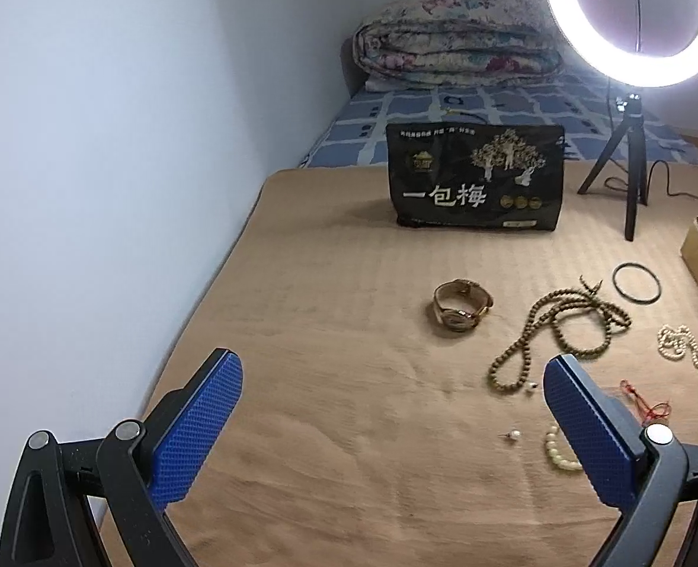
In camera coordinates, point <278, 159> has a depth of 706 millimetres.
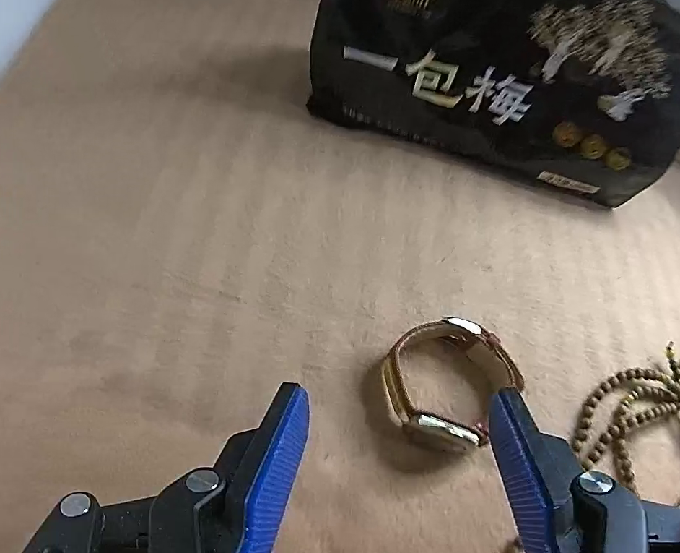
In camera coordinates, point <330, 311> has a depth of 205 millimetres.
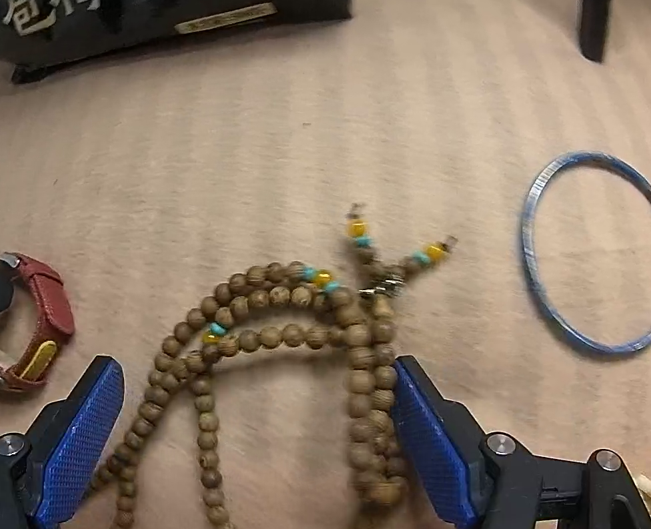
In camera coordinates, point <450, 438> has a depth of 82 millimetres.
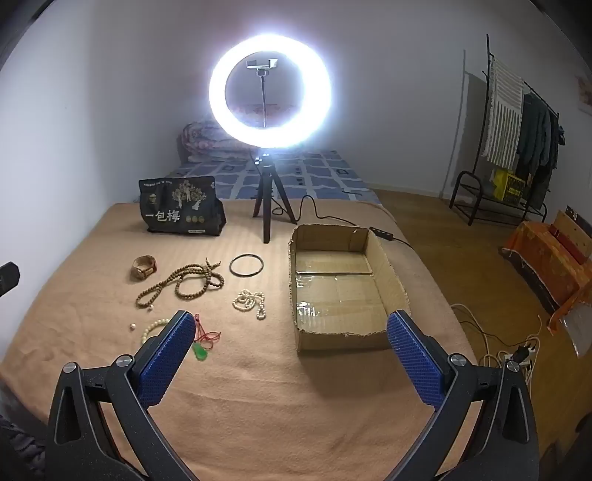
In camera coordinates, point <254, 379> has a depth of 265 millimetres.
